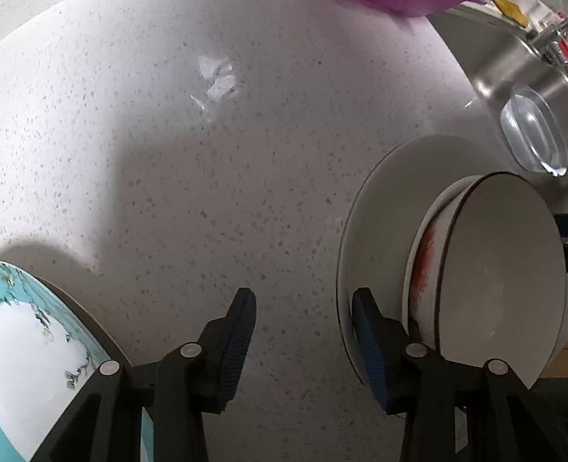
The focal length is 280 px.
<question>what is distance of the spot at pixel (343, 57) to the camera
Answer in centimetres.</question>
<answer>Roughly 18.9 cm from the viewpoint.</answer>
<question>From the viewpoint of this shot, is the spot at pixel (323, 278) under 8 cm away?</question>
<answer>No</answer>
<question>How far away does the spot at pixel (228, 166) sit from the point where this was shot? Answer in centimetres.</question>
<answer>The camera is 17.1 cm from the spot at pixel (228, 166).</answer>
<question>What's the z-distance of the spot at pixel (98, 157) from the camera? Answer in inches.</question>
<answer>Depth: 6.2 in.</answer>
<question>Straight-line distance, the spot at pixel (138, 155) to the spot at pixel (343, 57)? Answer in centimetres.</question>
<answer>16.6 cm or so.</answer>
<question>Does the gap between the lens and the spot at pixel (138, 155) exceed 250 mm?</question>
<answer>No</answer>
